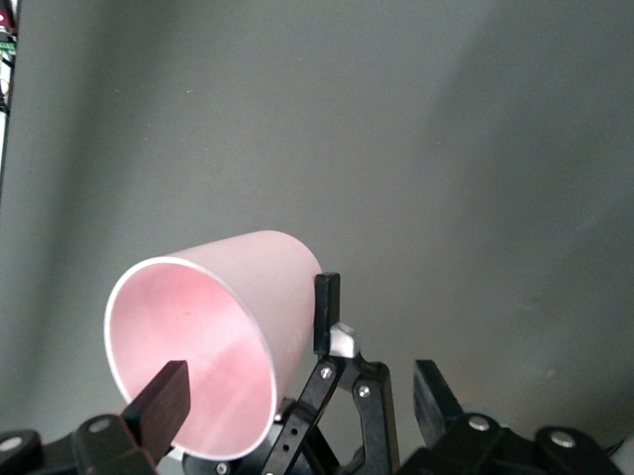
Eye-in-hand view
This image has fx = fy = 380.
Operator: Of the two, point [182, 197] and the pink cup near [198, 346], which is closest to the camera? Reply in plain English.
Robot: Pretty sure it's the pink cup near [198, 346].
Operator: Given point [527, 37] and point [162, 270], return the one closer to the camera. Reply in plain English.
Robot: Point [162, 270], I think.
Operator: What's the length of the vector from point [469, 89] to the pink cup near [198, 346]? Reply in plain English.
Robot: Straight line: 18.0 inches.
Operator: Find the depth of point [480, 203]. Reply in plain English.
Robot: Depth: 21.3 inches.
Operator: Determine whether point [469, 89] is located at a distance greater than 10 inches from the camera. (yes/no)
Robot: Yes.
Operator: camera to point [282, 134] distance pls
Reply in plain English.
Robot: Close to 21.1 inches.
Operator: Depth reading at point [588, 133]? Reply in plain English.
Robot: It's about 19.3 inches away.
